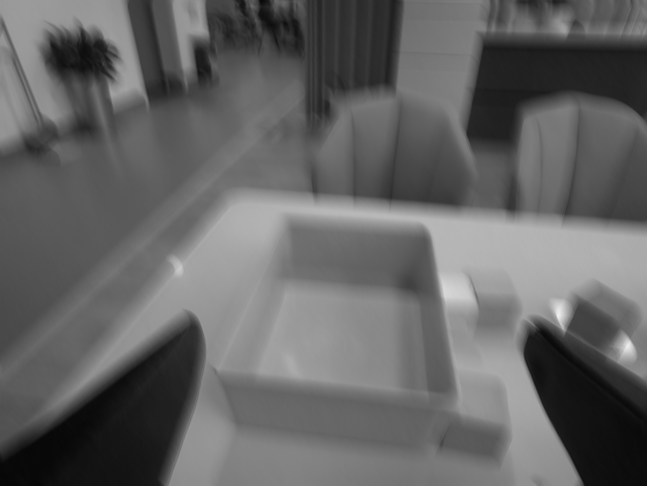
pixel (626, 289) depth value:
26 inches.
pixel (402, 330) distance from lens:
23 inches.
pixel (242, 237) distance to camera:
32 inches.
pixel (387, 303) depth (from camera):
25 inches.
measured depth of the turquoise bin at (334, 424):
16 inches.
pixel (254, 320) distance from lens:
20 inches.
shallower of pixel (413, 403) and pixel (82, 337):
Pixel (413, 403).
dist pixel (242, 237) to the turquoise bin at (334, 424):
19 inches.
